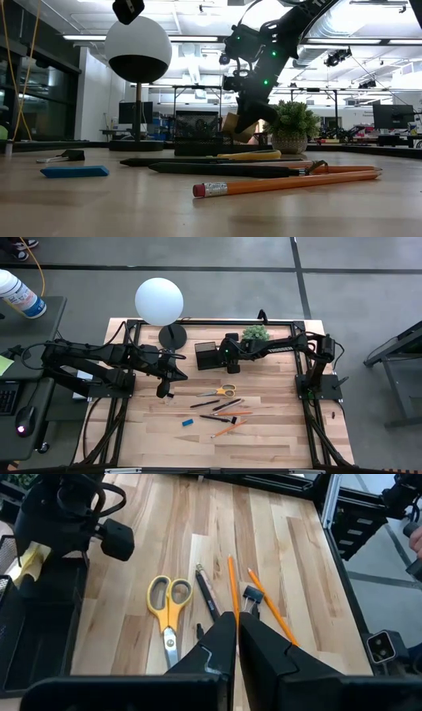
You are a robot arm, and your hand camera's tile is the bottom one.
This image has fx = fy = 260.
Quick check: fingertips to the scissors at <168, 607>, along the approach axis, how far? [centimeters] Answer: 26.1 centimeters.
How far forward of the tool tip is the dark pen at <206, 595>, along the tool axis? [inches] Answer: 11.8 inches.
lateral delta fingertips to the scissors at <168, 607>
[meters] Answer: Left: 0.088 meters.
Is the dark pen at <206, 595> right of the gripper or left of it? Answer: Left.
